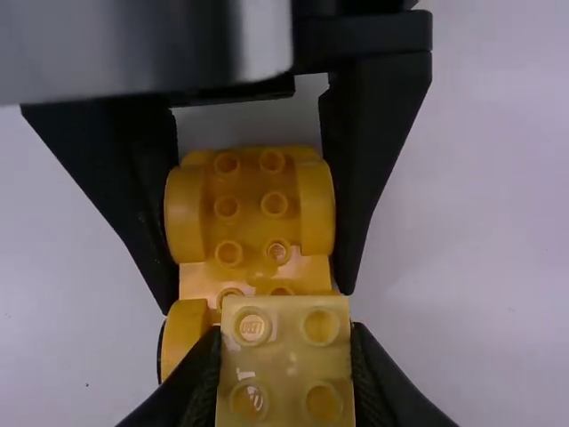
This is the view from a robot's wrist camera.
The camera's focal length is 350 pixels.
* **estimated depth of pixel 353,136 (inches):** 4
* **distance camera to pixel 377,104 (inches):** 3
* **nearer item, pixel 294,207 vs pixel 417,334:** pixel 294,207
* **line length pixel 294,207 to pixel 417,334 (inches):** 3
* **pixel 22,215 camera depth (inches):** 6
* **straight-line distance pixel 288,165 to pixel 353,136 (inches):** 1
* **pixel 20,380 z-depth (inches):** 5
* **pixel 288,165 z-depth (inches):** 4
